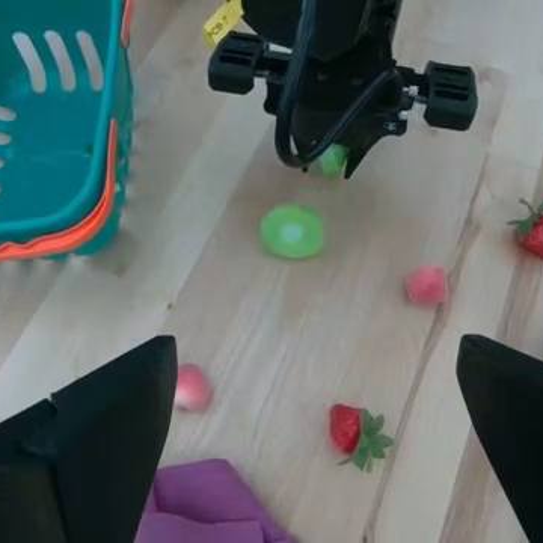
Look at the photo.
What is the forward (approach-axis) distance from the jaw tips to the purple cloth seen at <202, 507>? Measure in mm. The purple cloth seen at <202, 507> is 141mm ahead.
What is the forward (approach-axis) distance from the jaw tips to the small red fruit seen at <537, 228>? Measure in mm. The small red fruit seen at <537, 228> is 268mm ahead.
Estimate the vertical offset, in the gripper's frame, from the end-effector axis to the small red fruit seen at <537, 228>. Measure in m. In the end effector's frame, the vertical correction needed to align with the small red fruit seen at <537, 228> is 0.038m down.
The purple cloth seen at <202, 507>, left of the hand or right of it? Left!
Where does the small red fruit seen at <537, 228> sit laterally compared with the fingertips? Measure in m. Approximately 0.188m right.
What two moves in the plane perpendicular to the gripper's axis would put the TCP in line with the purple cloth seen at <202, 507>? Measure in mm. The in-plane displacement from the gripper axis to the purple cloth seen at <202, 507> amounts to 58mm left and 186mm down.
